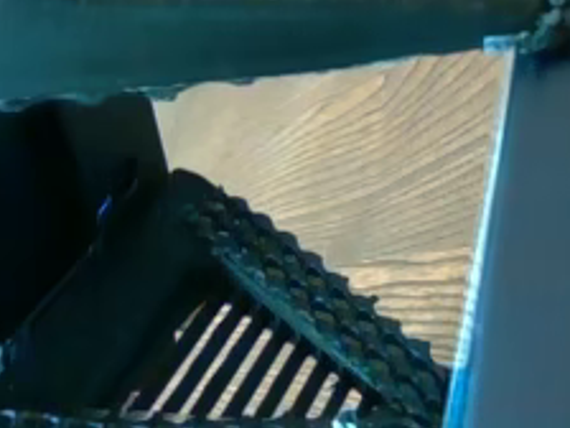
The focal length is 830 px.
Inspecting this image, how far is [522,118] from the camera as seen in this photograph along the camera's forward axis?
0.07 meters

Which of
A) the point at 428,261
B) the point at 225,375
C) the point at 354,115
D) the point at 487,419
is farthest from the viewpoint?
the point at 354,115

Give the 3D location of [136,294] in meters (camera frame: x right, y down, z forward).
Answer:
(-0.024, 0.013, 0.149)

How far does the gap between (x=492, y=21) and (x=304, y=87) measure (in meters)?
0.57

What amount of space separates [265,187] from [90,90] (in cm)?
54.9

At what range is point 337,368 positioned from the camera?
132 millimetres

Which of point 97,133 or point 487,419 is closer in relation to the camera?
point 487,419

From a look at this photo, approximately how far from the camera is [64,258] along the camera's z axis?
154 millimetres

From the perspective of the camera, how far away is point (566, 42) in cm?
6.7

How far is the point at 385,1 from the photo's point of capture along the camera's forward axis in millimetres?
63

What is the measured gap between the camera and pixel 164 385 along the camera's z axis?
0.461 feet

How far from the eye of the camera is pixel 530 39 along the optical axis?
66 millimetres

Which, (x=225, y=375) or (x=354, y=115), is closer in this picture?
(x=225, y=375)

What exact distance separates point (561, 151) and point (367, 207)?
0.38 m

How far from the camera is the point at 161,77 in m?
0.07

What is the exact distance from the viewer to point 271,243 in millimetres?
153

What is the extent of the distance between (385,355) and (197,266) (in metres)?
0.04

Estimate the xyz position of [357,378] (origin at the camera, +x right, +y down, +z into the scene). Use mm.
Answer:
(12, 25, 129)

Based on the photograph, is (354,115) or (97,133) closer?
(97,133)

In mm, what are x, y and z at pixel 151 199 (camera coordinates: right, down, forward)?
(-23, -3, 163)

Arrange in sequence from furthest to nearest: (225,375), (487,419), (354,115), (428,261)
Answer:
(354,115)
(428,261)
(225,375)
(487,419)

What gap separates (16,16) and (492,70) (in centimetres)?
33.6

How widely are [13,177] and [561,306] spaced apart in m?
0.10
